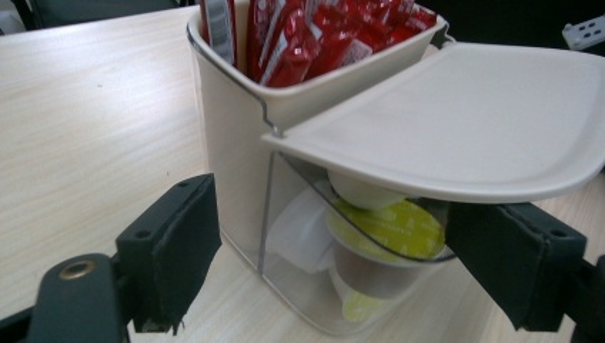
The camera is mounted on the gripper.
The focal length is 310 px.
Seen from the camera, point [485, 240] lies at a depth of eight centimetres.
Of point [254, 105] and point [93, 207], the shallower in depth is point [254, 105].
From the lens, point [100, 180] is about twenty-three centimetres away.
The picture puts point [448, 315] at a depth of twenty-one centimetres.
